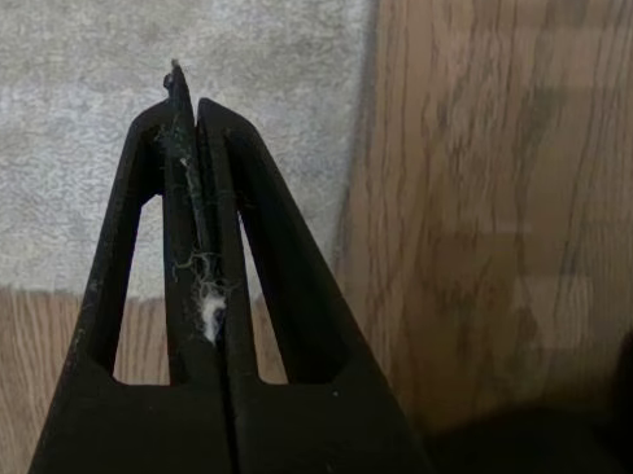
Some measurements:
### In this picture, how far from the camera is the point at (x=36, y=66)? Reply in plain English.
Estimated at 440 millimeters.

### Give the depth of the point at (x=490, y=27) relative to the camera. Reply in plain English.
Somewhere near 492 millimeters.

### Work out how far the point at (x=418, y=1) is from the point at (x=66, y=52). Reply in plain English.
Roughly 195 millimeters in a straight line.

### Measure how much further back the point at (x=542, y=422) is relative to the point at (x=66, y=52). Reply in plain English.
The gap is 170 millimeters.

